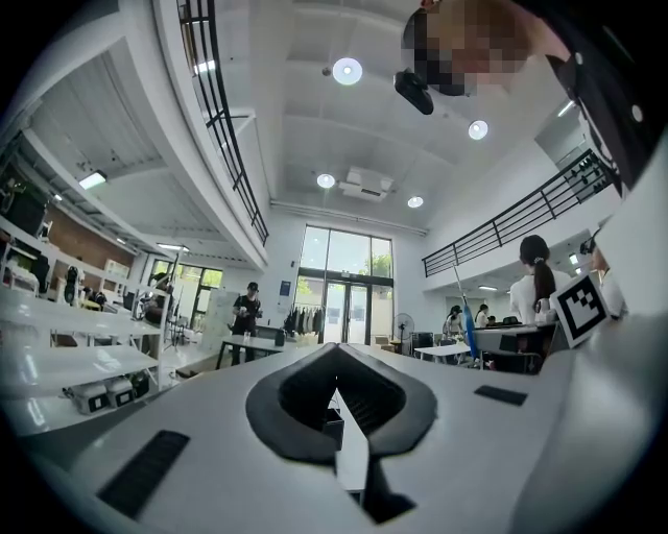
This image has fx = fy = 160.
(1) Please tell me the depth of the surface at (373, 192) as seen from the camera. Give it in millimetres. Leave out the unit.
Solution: 4136
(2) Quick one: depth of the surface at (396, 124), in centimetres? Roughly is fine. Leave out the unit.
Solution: 325
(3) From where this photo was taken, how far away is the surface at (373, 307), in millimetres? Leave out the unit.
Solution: 5146
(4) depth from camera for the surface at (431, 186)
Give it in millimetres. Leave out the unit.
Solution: 4844
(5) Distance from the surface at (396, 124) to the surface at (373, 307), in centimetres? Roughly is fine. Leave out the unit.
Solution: 558
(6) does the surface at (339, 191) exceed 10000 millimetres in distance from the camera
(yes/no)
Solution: No
